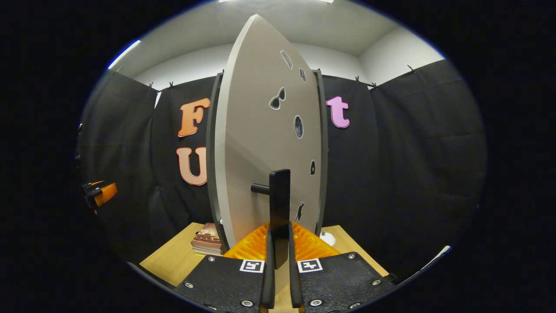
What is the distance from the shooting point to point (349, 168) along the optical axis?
0.968 meters

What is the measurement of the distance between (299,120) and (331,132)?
0.781 m

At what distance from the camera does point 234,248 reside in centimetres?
8.2

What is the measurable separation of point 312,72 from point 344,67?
1682 millimetres

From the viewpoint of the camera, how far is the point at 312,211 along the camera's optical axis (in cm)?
38.4

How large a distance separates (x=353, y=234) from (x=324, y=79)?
1575mm

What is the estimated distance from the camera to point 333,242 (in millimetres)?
561

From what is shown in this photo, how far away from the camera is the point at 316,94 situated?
0.423 m

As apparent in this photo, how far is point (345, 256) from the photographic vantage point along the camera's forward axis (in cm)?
6.0

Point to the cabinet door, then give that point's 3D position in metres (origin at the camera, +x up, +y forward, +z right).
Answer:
(260, 143), at (0.022, 0.169, -0.022)

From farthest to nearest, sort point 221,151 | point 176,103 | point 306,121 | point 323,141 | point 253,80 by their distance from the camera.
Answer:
point 176,103 > point 323,141 > point 306,121 > point 253,80 > point 221,151

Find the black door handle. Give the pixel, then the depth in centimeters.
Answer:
(279, 204), 12.6 centimeters

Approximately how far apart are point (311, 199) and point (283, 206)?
0.869 feet

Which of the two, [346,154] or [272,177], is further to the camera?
[346,154]

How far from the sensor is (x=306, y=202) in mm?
334

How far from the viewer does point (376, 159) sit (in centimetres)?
96.4

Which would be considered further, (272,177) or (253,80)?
(253,80)

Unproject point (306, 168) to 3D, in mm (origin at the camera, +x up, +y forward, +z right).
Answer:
(-25, 327, 67)

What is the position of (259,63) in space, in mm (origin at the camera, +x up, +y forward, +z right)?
(159, 156, -29)
